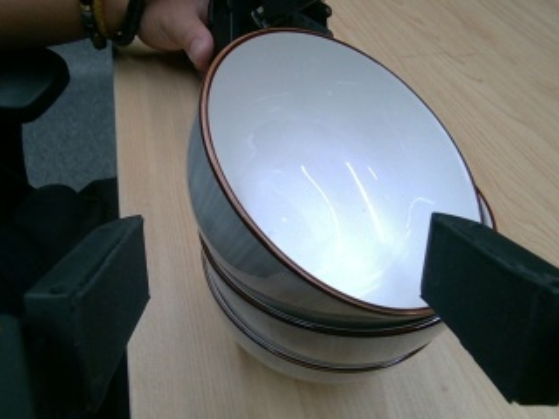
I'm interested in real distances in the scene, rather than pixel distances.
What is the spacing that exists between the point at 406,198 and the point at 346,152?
1.26 inches

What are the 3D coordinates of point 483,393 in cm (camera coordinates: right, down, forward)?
(10.7, 9.7, 20.7)

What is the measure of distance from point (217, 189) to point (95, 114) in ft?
4.172

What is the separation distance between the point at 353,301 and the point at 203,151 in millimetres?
59

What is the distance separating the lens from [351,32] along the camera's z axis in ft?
1.409

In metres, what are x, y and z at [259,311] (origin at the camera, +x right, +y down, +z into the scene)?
(-0.007, 0.034, 0.124)

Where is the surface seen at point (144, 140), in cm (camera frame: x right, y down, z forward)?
(-10.7, -5.4, 29.2)

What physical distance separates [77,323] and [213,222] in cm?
5.7

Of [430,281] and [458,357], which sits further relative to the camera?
[458,357]

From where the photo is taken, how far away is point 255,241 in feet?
0.336

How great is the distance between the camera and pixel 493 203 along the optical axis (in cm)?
29.4

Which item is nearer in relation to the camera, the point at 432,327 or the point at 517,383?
the point at 517,383

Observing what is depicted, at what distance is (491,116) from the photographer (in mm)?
361

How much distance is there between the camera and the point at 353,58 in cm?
16.7

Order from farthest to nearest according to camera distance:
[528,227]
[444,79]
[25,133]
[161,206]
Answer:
[25,133] → [444,79] → [528,227] → [161,206]

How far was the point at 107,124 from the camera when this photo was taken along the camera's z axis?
1.169 meters

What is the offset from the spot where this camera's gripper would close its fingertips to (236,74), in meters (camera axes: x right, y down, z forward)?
(-0.017, -0.056, 0.026)

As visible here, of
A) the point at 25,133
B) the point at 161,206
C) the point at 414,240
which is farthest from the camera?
the point at 25,133

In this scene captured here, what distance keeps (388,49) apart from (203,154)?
14.55 inches

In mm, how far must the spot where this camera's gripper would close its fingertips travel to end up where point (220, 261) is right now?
24

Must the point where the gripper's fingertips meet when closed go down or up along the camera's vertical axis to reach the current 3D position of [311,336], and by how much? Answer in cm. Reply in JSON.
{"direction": "down", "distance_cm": 3.3}

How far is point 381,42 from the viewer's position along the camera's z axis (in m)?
0.422

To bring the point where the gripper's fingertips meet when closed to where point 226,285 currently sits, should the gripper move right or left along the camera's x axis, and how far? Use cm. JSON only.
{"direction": "left", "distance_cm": 1.9}

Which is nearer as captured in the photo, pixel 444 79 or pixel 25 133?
pixel 444 79

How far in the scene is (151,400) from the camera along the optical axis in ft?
0.604

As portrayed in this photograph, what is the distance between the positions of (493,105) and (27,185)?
46.8 cm

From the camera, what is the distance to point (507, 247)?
7.9cm
